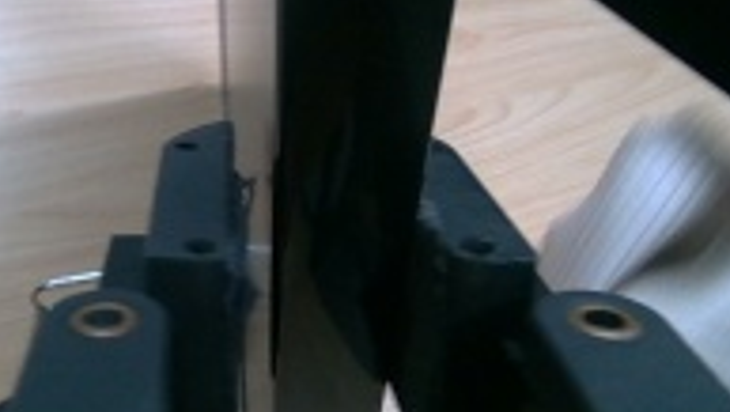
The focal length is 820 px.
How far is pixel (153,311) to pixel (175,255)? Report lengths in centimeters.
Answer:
About 0.7 centimeters.
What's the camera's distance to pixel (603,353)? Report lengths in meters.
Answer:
About 0.075 meters.
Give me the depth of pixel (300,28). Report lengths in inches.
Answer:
About 2.7 inches.
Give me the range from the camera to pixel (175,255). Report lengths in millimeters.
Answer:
About 79 millimeters.
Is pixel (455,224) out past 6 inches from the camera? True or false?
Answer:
False.
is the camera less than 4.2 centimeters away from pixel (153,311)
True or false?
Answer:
False.
